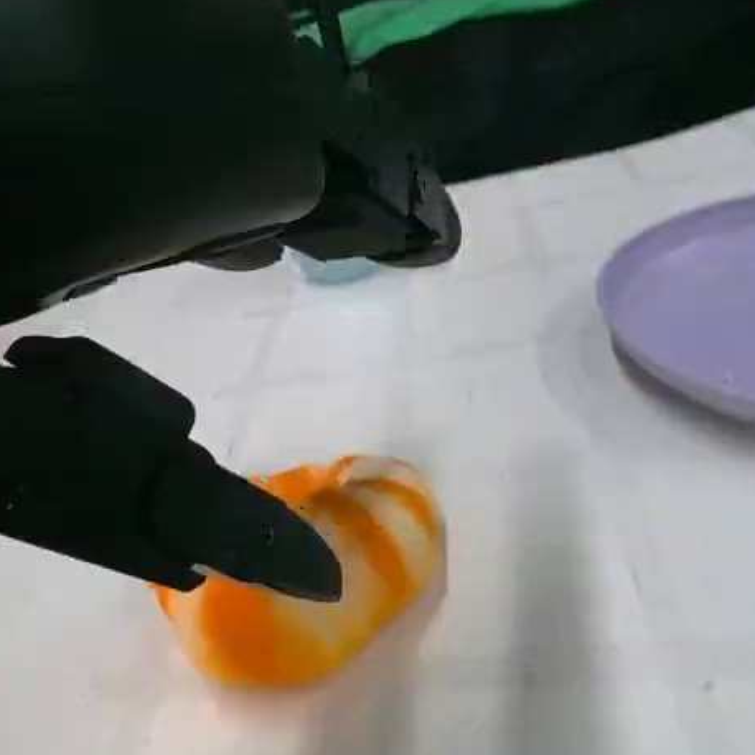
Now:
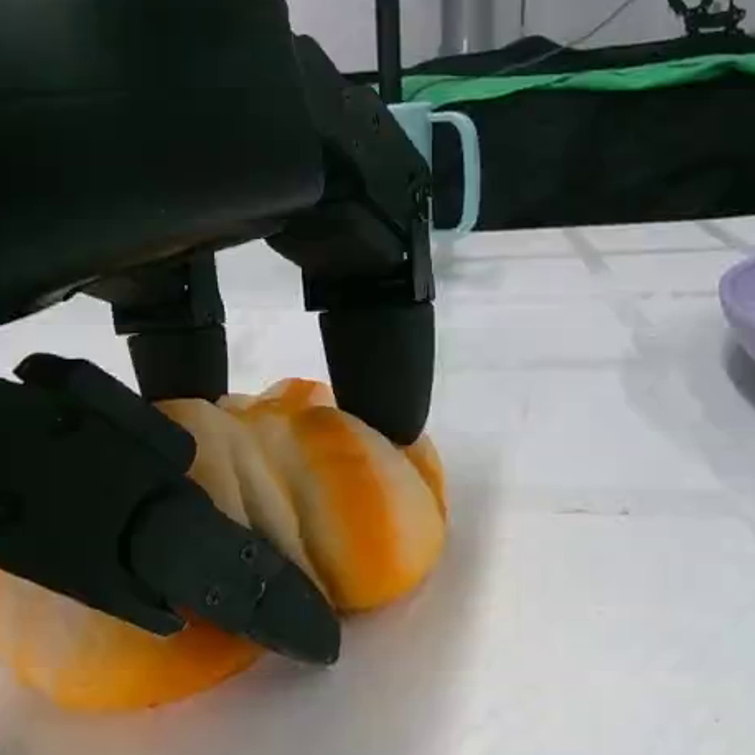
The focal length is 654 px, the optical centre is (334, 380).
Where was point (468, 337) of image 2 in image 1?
[425, 329]
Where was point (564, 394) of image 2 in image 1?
[490, 377]
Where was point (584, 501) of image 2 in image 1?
[499, 461]
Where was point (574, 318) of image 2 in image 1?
[500, 301]
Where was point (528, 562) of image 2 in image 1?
[467, 506]
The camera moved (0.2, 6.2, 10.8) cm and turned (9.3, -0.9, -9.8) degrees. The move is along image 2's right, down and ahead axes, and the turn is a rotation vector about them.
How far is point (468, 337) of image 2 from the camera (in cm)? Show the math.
Same point in image 1: (425, 329)
Lens distortion: small
With the camera's turn undone = (425, 329) rotated by (-9.3, 0.9, 9.8) degrees = (434, 452)
Parallax in y = 452 − 337 = 115 px
Pixels from centre = 452 − 380 = 72 px
Depth = (focal length × move down − pixels from centre × move ahead) / parallax = (654 × 6.2 − 72 × 10.8) / 115 = (4054.8 − 777.6) / 115 = 3277.2 / 115 = 28.5 cm
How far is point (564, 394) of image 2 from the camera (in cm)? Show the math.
Same point in image 1: (490, 377)
Lens distortion: small
With the camera's turn undone = (490, 377) rotated by (-9.3, 0.9, 9.8) degrees = (492, 512)
Parallax in y = 512 − 394 = 118 px
Pixels from centre = 512 − 380 = 132 px
Depth = (focal length × move down − pixels from centre × move ahead) / parallax = (654 × 6.2 − 132 × 10.8) / 118 = (4054.8 − 1425.6) / 118 = 2629.2 / 118 = 22.3 cm
